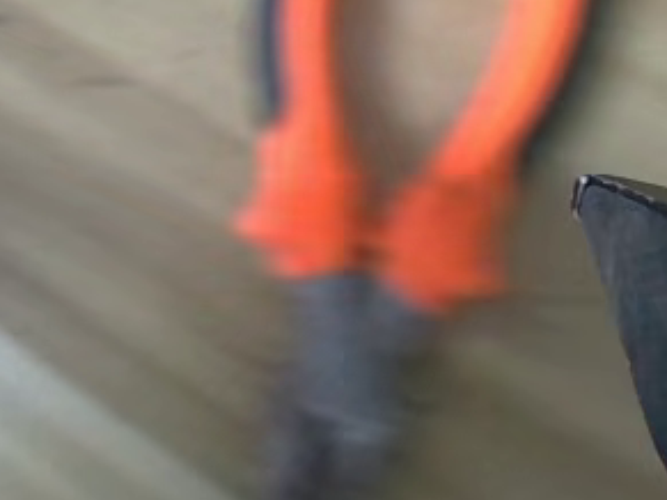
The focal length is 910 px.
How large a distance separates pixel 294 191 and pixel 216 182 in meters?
0.020

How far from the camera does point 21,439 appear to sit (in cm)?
17.1

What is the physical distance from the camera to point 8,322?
17.2 centimetres

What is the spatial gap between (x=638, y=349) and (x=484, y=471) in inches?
2.87

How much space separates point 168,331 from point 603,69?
0.093 m

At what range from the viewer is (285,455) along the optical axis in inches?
6.50

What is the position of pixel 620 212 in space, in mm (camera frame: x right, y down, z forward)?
(30, -4, 103)

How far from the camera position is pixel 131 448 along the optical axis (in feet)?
0.561

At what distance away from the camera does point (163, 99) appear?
0.173 m

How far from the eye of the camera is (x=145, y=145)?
0.566 ft

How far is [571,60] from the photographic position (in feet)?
0.540

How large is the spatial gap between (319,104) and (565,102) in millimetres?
45

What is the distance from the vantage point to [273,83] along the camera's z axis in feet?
0.536

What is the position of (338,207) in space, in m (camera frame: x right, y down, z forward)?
(0.001, -0.007, 0.158)

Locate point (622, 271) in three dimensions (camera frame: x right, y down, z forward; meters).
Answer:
(0.030, 0.002, 0.103)

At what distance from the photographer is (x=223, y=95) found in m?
0.172

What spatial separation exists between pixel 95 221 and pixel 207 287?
1.01 inches

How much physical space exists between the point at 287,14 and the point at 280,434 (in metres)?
0.075
